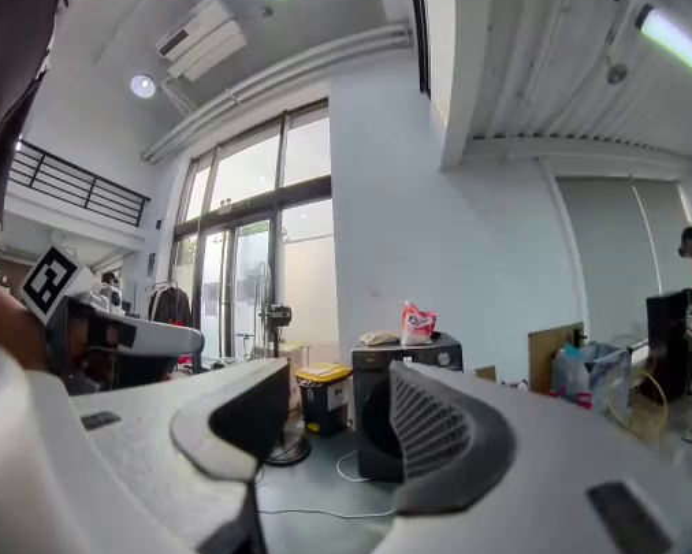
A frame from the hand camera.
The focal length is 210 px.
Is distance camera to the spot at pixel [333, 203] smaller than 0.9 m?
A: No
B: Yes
A
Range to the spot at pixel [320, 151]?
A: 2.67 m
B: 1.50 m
A
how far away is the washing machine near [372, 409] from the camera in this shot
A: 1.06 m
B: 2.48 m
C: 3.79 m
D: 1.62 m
A
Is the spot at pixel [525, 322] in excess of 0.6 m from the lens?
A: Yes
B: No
A
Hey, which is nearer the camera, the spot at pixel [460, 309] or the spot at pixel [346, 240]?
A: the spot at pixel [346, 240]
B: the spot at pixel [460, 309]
B
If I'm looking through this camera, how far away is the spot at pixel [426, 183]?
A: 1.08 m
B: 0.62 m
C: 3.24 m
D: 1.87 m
D
